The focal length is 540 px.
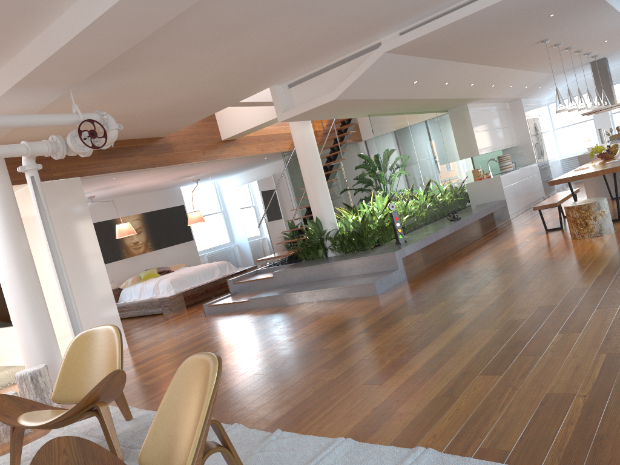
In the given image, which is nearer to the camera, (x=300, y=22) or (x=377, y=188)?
(x=300, y=22)

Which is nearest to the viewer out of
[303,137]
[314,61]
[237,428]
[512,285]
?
[237,428]

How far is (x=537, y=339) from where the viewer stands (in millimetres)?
3409

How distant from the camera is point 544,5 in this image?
5380 millimetres

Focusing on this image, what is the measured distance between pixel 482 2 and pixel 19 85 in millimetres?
3995

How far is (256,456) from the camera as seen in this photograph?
2.75 m

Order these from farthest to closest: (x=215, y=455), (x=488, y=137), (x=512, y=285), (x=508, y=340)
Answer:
(x=488, y=137) > (x=512, y=285) > (x=508, y=340) > (x=215, y=455)

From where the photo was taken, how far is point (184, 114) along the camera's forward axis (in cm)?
685

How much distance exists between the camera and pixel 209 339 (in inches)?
241

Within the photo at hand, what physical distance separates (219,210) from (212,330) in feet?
24.2

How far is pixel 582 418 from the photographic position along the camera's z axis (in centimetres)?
233

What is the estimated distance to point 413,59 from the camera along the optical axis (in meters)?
6.18

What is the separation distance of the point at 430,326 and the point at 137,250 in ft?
27.6

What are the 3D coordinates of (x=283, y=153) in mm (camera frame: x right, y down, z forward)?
(-511, -1498, 10183)

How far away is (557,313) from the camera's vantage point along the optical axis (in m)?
3.81

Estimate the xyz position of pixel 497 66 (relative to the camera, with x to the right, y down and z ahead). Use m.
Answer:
(2.92, -2.58, 8.33)

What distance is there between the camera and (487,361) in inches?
129

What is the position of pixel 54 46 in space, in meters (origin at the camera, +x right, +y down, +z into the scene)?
(-1.72, -1.25, 3.61)

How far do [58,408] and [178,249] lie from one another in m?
8.74

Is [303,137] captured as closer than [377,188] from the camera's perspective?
Yes

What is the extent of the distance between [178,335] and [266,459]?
444 centimetres

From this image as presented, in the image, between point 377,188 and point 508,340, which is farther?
point 377,188

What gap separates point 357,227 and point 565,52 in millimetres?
4541
